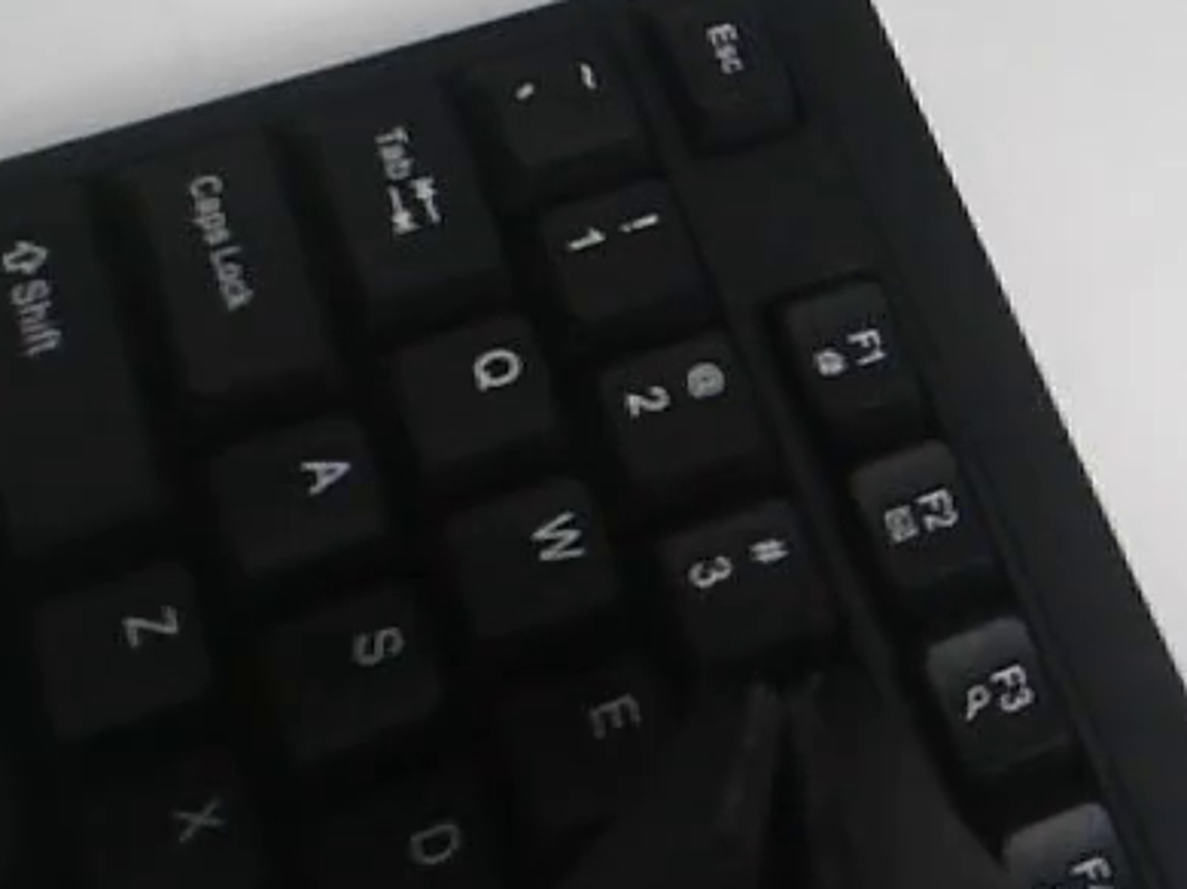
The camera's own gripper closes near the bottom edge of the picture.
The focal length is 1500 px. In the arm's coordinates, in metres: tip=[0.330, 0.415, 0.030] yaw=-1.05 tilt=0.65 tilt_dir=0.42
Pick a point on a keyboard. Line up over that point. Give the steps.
Keyboard: pixel (308, 464)
Going straight down, the gripper lands at: (754, 874)
Gap right in the picture: about -0.045 m
Gap up in the picture: about 0.038 m
Picture right, in the arm's axes = (cos(yaw), sin(yaw)) = (cos(-1.05), sin(-1.05)) = (0.498, -0.867)
Picture up, in the arm's axes = (-sin(yaw), cos(yaw)) = (0.867, 0.498)
Move = gap right * picture right + gap up * picture up = -0.045 * (0.498, -0.867) + 0.038 * (0.867, 0.498) = (0.011, 0.058) m
New position = tip + move = (0.330, 0.415) + (0.011, 0.058) = (0.341, 0.473) m
Length of the move = sqrt(0.011^2 + 0.058^2) = 0.059 m
Lined up before moving (within 0.02 m)? 0.059 >= 0.02, so no
